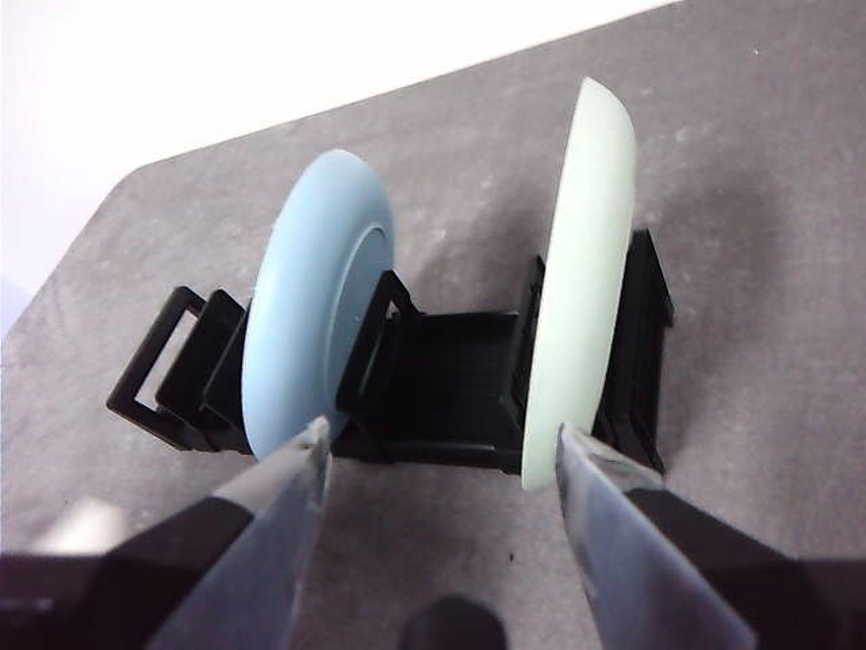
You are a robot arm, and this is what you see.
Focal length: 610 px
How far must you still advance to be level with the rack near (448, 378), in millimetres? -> The rack near (448, 378) is 276 millimetres ahead.
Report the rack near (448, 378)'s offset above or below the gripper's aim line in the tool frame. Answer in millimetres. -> You'd move 122 millimetres down.
